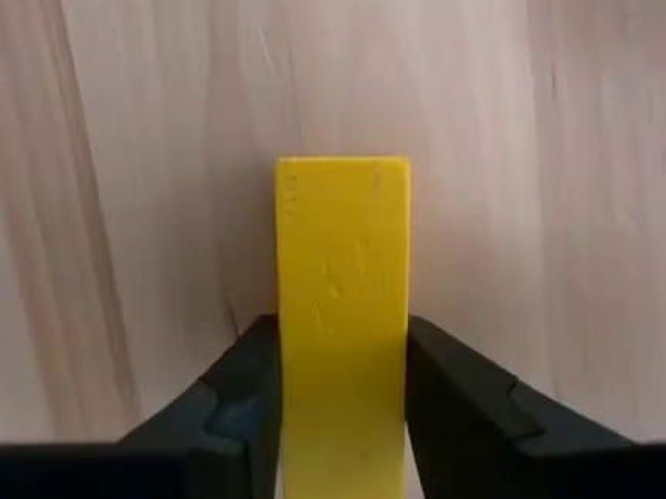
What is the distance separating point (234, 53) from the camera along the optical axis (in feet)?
0.315

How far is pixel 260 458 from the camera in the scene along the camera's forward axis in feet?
0.209

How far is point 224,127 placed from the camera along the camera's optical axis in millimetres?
99

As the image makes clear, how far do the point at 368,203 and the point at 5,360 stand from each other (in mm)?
94

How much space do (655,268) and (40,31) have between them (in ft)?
0.432

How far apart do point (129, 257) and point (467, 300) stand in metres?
0.072

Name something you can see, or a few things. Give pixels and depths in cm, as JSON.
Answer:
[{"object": "yellow bar block", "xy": [342, 286], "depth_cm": 8.8}]

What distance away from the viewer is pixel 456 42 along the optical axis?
9.5 cm

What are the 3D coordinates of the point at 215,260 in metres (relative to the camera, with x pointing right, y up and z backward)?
(-0.025, -0.002, -0.104)

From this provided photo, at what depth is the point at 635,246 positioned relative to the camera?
101mm

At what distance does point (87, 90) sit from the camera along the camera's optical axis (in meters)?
0.100

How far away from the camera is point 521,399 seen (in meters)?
0.068

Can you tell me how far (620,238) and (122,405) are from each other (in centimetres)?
11.2

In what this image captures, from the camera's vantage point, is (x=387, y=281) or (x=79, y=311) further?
(x=79, y=311)

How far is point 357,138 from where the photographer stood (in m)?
0.098

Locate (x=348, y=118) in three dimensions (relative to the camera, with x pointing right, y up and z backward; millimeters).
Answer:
(3, 25, -97)
